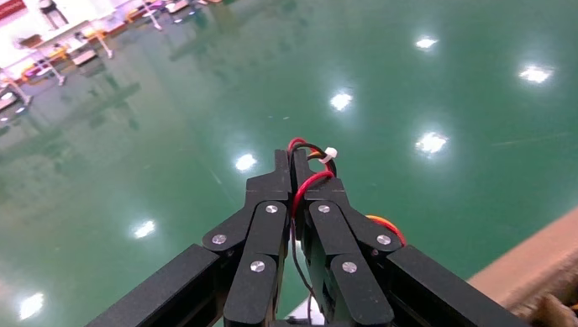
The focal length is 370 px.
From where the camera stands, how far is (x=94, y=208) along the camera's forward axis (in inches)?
105.70

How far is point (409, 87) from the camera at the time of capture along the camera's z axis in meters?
2.378

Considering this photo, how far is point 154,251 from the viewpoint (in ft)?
7.359

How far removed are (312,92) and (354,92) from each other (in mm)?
319

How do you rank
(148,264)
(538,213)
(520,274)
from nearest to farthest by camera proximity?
(520,274) < (538,213) < (148,264)

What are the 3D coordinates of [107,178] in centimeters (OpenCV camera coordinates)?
(-147.1, 12.3, 288.8)

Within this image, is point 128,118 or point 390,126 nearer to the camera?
point 390,126

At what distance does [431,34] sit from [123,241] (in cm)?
258.2

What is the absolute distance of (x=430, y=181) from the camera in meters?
1.854

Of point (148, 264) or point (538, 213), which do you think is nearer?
point (538, 213)

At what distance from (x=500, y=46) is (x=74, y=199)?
10.676 feet

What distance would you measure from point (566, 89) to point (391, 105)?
882 mm

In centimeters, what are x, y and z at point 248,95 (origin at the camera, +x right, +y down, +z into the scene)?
(-33.9, -56.2, 300.2)

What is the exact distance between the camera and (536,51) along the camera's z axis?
7.271ft

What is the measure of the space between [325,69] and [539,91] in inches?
54.70

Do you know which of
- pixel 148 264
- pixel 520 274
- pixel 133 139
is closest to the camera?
pixel 520 274

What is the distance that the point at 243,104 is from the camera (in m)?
2.939

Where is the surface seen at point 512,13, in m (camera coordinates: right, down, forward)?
(1.515, -1.022, 2.529)

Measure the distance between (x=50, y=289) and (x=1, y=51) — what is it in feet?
17.077

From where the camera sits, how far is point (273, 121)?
2.650 metres

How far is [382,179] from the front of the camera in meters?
1.962

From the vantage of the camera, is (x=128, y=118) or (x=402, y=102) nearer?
(x=402, y=102)

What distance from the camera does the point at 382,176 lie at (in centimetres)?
197.3
